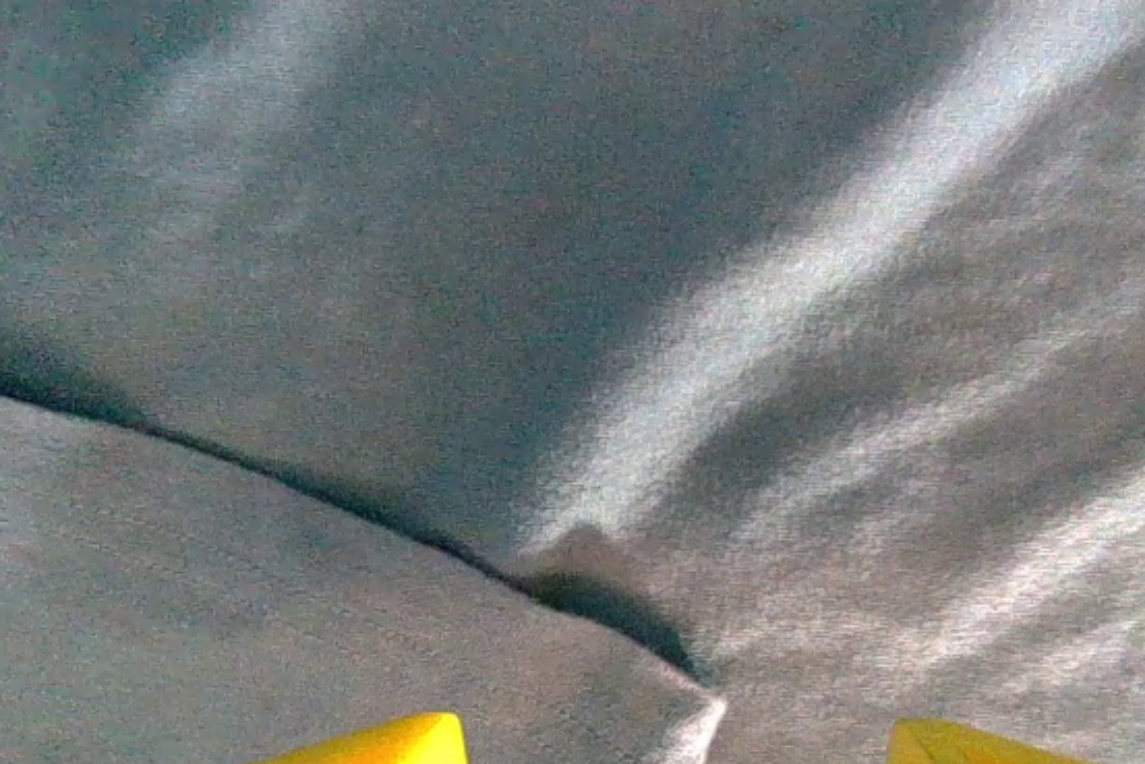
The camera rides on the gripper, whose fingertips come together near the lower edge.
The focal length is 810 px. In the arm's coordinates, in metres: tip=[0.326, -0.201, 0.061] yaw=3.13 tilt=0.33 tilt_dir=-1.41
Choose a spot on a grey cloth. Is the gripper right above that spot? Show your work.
Grey cloth: at (839, 324)
Spot straight below the gripper: (692, 616)
Error right in the image ≈ 0.024 m
Error up in the image ≈ 0.050 m
Image right, in the arm's axes = (cos(yaw), sin(yaw)) = (cos(3.13), sin(3.13)) = (-1.000, 0.012)
Image up, in the arm's axes = (-sin(yaw), cos(yaw)) = (-0.012, -1.000)
Move = error right × image right + error up × image up = 0.024 × (-1.000, 0.012) + 0.050 × (-0.012, -1.000) = (-0.025, -0.050) m
New position = tip + move = (0.326, -0.201) + (-0.025, -0.050) = (0.301, -0.251) m
Distance to move = √((-0.025)² + (-0.050)²) = 0.056 m
Lined up (within 0.02 m)? 0.056 ≥ 0.02, so no
